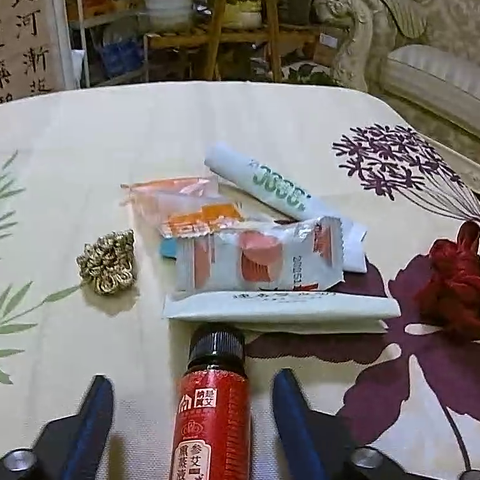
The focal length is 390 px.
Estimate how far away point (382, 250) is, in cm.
18.4
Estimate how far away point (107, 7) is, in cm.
101.7
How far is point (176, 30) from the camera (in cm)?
94.2
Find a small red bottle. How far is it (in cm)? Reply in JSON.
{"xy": [210, 473], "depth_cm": 9.7}
